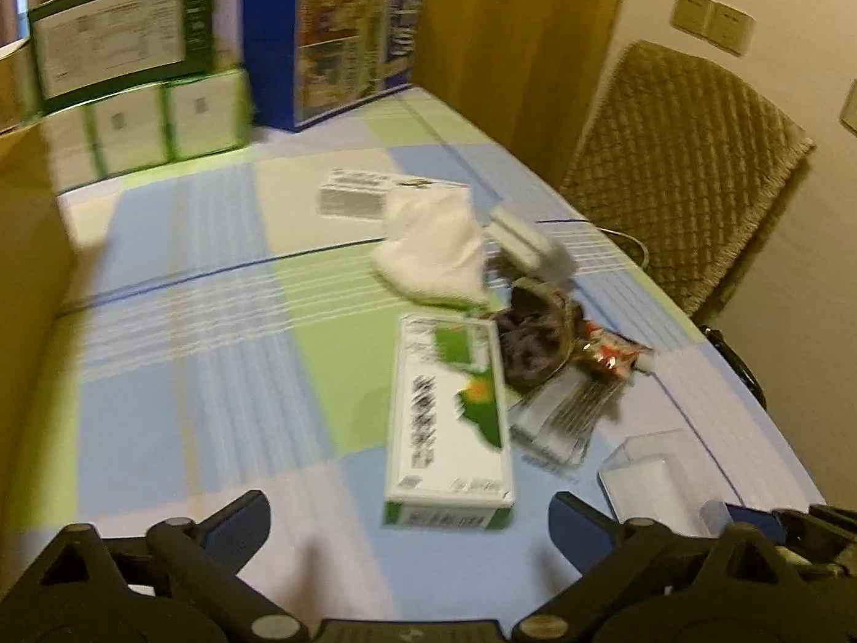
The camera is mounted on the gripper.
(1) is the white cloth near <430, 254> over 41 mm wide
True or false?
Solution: true
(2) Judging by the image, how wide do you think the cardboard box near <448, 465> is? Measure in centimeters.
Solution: approx. 5.6 cm
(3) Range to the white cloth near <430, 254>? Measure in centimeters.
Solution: approx. 30.3 cm
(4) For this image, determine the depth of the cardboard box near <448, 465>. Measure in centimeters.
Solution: approx. 20.0 cm
